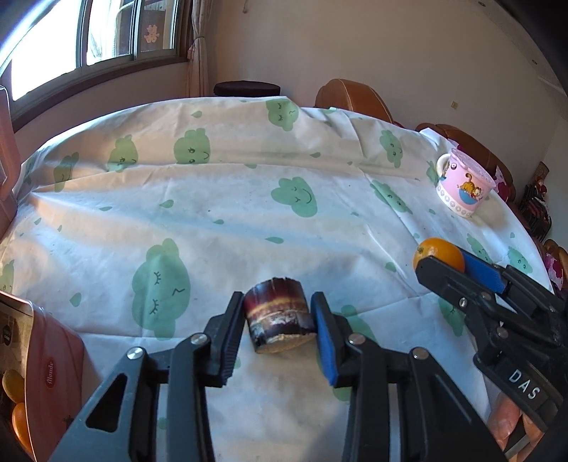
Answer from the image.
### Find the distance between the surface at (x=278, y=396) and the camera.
~9.6 centimetres

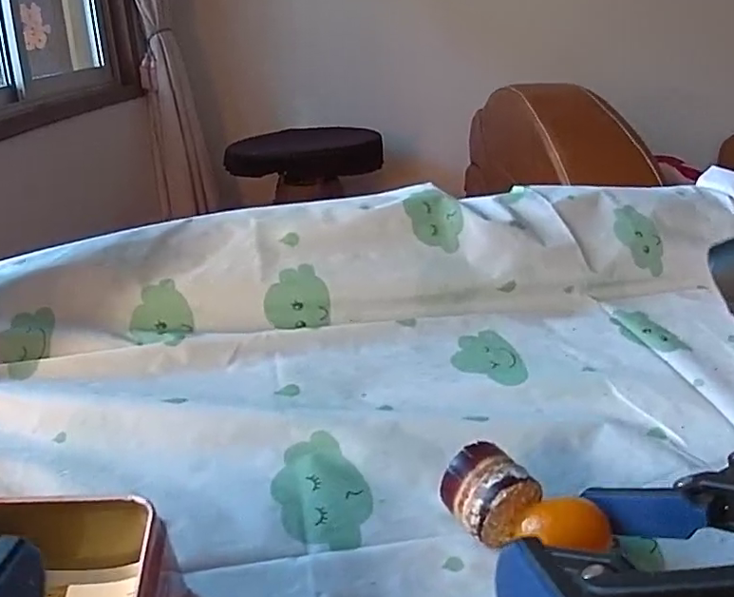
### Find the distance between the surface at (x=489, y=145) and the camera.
~188.8 centimetres

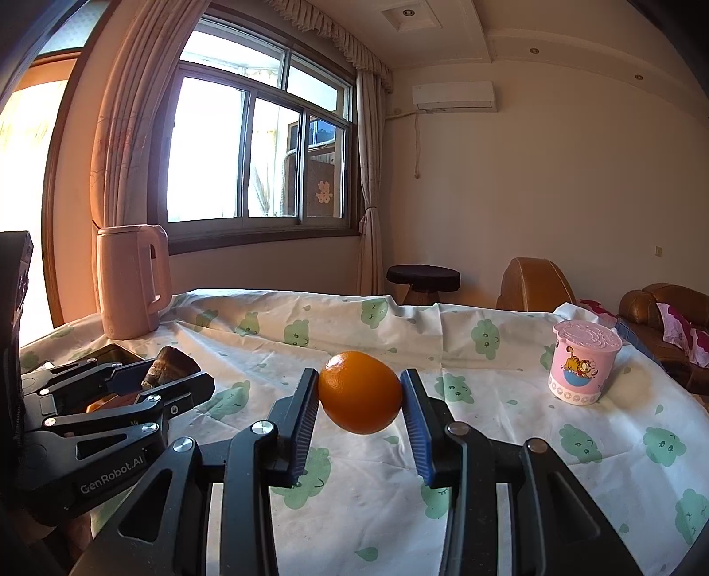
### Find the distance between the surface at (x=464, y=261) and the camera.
~231.4 centimetres

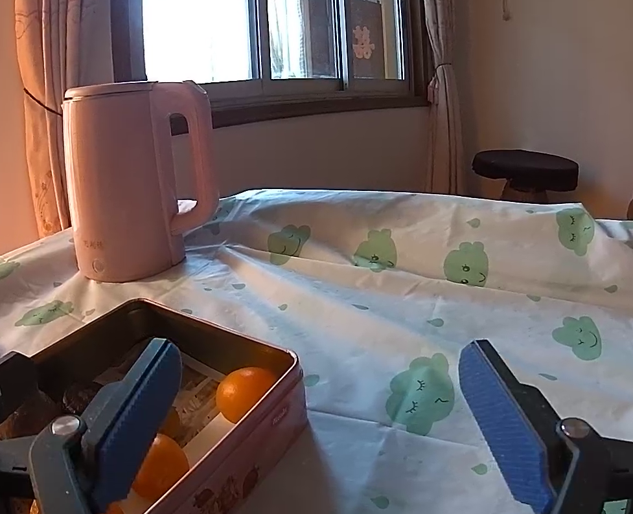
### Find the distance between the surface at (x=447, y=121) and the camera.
~214.9 centimetres

